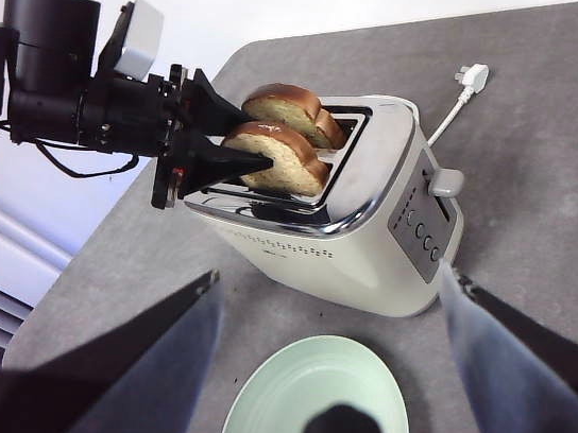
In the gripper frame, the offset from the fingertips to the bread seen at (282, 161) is 4.6 cm to the left, 5.8 cm down and 28.8 cm forward.
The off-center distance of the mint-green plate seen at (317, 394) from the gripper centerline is 1.7 cm to the left.
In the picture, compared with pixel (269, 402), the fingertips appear higher.
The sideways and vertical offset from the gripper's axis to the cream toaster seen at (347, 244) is 1.1 cm to the right and 10.8 cm down.
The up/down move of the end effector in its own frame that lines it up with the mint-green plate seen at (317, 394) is 30.1 cm down.
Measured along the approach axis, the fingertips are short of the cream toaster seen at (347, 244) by 22.7 cm.
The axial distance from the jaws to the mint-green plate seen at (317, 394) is 26.7 cm.
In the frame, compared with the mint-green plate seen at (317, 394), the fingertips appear higher.
